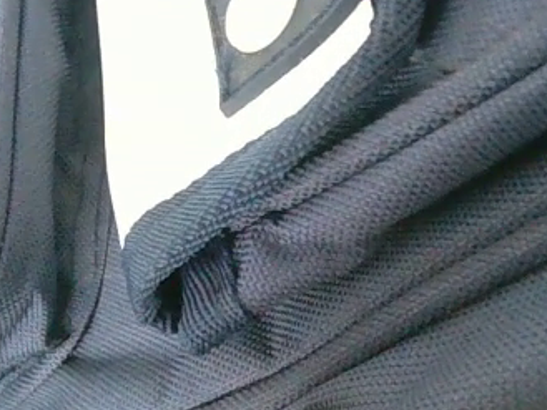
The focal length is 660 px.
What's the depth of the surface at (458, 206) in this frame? around 0.072 m
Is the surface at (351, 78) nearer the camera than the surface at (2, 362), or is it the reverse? the surface at (351, 78)
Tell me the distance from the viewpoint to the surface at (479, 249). around 0.072 m
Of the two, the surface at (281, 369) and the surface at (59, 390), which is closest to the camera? the surface at (281, 369)
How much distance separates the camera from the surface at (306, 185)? around 0.076 m
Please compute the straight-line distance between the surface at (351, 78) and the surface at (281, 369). around 0.039 m
